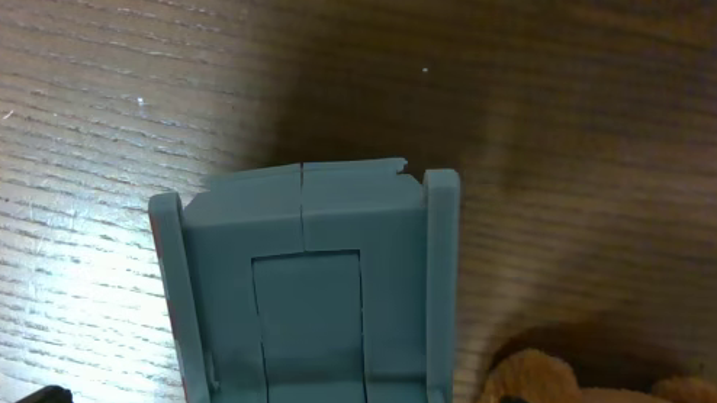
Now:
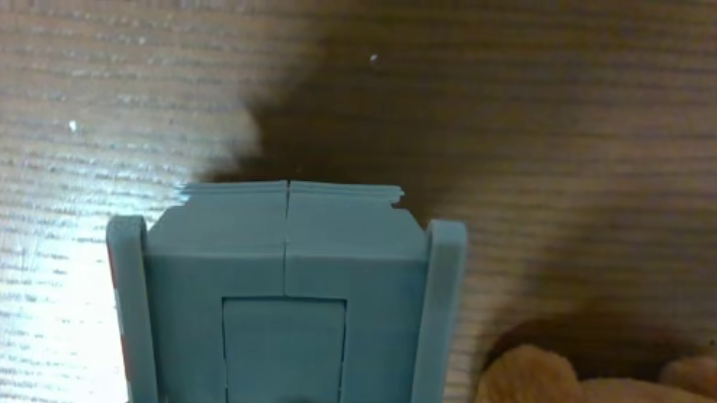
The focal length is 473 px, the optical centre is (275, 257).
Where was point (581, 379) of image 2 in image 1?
[580, 384]
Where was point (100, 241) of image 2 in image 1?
[146, 212]
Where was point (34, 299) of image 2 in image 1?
[78, 261]
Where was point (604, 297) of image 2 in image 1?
[608, 313]
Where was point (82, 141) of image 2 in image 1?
[146, 116]
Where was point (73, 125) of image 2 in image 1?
[141, 100]
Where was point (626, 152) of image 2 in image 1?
[641, 181]
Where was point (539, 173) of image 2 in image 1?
[561, 191]
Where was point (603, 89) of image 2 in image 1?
[627, 120]
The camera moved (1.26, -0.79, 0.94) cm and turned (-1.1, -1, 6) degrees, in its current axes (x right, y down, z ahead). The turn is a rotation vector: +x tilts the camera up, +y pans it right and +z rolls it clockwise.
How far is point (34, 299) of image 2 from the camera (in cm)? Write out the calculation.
In image 1: (78, 261)
Lens distortion: small
Corrected for the turn = (78, 261) rotated by (1.1, 1, -6) degrees = (89, 272)
Parallax in x = 89 − 34 = 55 px
Pixels from centre = 89 − 275 = -186 px
Depth = (focal length × move right − pixels from centre × move ahead) ÷ parallax = (473 × 1.26 − (-186) × 0.94) ÷ 55 = (595.98 − (-174.84)) ÷ 55 = 770.82 ÷ 55 = 14.0 cm
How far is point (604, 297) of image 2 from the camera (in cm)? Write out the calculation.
In image 1: (608, 313)
Lens distortion: small
Corrected for the turn = (608, 313) rotated by (1.1, 1, -6) degrees = (624, 269)
Parallax in y = 269 − 297 = -28 px
Pixels from centre = 269 − 257 = 12 px
Depth = (focal length × move down − pixels from centre × move ahead) ÷ parallax = (473 × (-0.79) − 12 × 0.94) ÷ (-28) = (-373.67 − 11.28) ÷ (-28) = -384.95 ÷ (-28) = 13.7 cm
